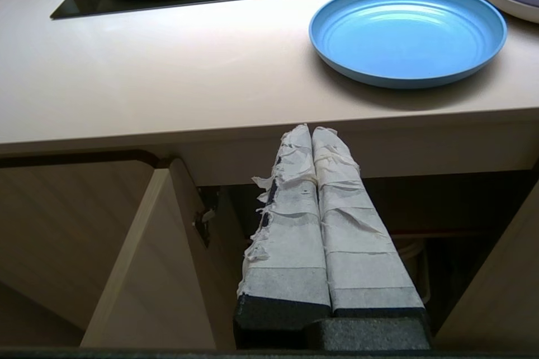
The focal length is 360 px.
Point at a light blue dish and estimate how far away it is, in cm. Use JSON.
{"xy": [408, 32], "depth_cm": 40.9}
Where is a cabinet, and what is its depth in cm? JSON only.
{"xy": [156, 258], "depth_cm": 34.9}
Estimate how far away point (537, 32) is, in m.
0.39
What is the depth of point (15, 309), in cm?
72.7
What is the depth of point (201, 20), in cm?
49.3
